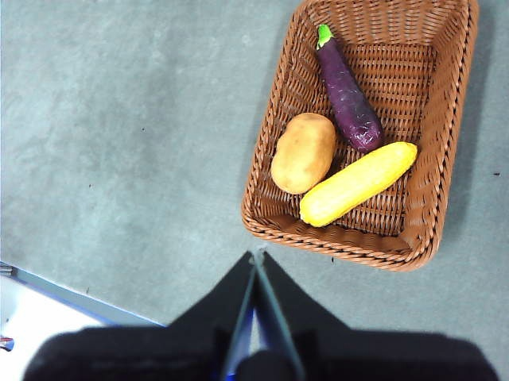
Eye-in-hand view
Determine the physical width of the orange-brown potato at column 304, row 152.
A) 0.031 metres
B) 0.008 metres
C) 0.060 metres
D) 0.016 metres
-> C
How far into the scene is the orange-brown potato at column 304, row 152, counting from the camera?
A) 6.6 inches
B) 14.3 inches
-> B
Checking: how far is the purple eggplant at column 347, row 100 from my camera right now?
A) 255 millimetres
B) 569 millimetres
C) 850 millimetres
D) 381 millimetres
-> D
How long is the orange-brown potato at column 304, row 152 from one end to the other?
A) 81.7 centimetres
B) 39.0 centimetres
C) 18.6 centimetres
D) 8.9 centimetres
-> D
